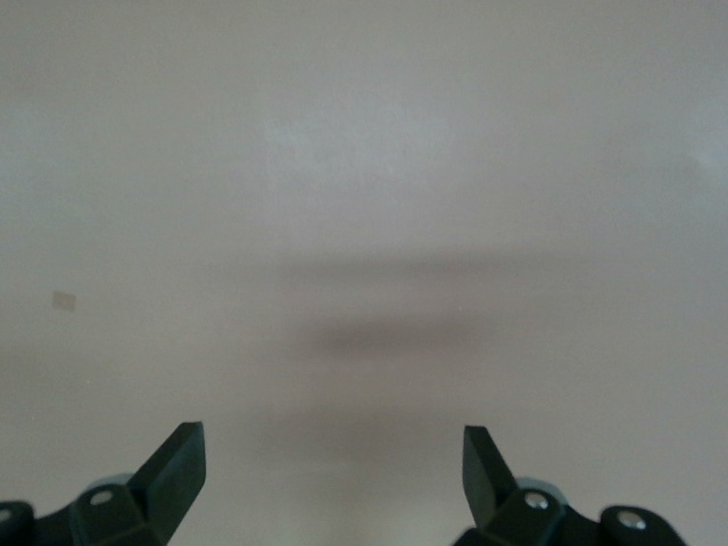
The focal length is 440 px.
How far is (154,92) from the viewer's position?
54.2 centimetres

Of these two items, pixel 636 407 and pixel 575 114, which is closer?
pixel 575 114

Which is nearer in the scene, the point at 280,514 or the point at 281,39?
the point at 281,39

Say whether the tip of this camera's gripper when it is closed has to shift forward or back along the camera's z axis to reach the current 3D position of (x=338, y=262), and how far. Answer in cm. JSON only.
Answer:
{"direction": "forward", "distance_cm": 41.1}

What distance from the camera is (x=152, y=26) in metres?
0.530

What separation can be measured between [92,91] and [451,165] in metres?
0.456

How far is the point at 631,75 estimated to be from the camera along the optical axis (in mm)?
536

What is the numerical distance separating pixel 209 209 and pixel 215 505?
1.390ft

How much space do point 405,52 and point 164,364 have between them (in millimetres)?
513

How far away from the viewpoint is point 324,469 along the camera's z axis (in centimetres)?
62.2

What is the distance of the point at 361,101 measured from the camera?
0.542 meters

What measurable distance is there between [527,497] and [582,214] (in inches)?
21.01

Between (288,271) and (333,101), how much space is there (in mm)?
221

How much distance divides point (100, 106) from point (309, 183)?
0.278 m

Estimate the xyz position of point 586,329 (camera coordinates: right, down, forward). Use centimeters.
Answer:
(29.5, 7.3, 58.8)

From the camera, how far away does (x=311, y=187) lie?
1.835ft

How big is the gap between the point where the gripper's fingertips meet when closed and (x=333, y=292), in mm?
420

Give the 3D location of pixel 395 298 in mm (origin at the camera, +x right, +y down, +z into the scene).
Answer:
(37, 31, 582)

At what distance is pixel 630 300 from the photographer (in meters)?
0.582

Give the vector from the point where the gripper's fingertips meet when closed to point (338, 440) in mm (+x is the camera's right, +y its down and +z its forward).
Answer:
(-29, 173, 451)

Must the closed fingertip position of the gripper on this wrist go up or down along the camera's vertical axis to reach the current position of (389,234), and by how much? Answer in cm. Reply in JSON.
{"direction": "up", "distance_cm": 11.1}

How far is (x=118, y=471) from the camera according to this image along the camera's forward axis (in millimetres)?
623

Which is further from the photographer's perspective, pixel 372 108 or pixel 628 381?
pixel 628 381

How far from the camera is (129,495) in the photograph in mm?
112

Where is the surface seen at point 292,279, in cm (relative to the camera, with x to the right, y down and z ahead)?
(-9.7, 0.6, 57.8)
